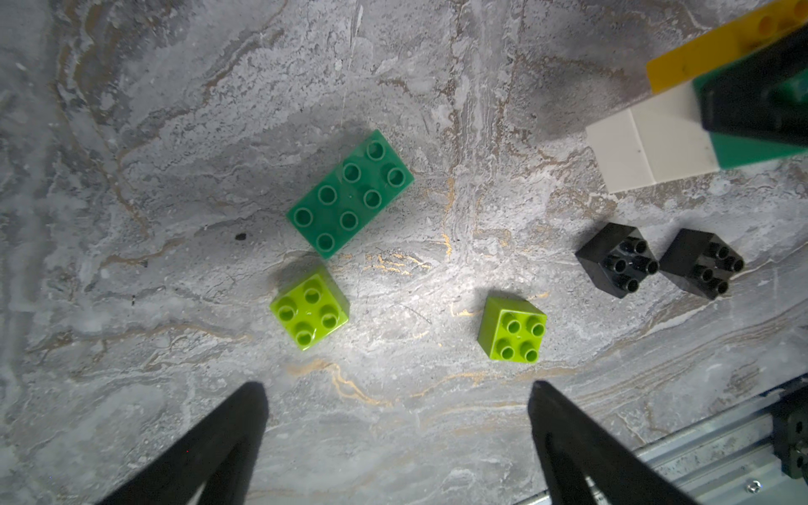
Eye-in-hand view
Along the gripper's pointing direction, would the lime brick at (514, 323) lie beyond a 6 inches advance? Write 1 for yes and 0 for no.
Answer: 0
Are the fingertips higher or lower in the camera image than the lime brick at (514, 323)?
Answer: lower
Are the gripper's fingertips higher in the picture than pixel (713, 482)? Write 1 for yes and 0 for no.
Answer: 1
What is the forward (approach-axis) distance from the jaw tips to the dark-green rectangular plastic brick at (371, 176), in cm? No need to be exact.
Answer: around 8 centimeters
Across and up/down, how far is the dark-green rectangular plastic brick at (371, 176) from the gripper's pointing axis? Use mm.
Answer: left 14 millimeters and up 51 millimeters
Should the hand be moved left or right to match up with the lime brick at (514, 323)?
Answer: right
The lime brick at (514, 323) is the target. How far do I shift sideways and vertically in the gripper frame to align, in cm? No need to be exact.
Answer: right 7 centimeters and down 3 centimeters
